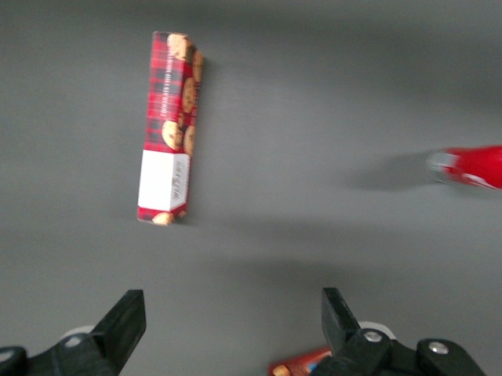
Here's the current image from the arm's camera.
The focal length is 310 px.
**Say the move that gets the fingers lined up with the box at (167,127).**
To aim the arm at the box at (167,127), jog it 9.5 centimeters to the left and 9.6 centimeters up.

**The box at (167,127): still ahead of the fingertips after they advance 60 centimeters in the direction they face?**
no

